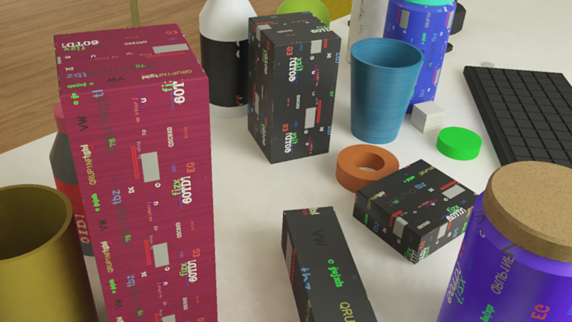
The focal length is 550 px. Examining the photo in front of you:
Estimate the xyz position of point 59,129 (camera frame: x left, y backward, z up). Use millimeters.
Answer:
(160, -386, 22)

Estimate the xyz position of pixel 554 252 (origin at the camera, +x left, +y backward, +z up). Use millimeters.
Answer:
(-139, -284, -48)

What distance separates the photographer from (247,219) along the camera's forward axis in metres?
0.484

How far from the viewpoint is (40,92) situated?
2176 millimetres

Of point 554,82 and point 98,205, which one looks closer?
point 98,205

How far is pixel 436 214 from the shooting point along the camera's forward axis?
1.489 feet

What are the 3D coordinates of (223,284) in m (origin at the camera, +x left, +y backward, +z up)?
(0.048, -0.422, -0.095)

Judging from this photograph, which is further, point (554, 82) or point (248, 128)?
point (554, 82)

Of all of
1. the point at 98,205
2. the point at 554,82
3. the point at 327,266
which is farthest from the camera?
the point at 554,82

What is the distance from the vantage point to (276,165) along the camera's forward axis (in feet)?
1.813

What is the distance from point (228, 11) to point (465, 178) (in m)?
0.293

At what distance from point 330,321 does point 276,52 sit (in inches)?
9.45

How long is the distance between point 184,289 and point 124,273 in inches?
1.61

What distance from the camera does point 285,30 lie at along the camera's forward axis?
1.663 ft

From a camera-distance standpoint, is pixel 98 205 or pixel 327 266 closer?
pixel 98 205

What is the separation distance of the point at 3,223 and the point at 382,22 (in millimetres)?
513

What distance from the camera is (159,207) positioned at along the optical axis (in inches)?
11.34

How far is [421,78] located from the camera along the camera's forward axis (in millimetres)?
616

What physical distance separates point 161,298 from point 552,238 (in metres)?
0.221

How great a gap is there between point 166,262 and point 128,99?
0.352 ft

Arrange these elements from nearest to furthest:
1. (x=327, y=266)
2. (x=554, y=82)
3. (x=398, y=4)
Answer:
(x=327, y=266)
(x=398, y=4)
(x=554, y=82)

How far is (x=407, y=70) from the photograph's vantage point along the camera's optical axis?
1.747ft

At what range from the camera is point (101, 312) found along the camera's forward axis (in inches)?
15.57
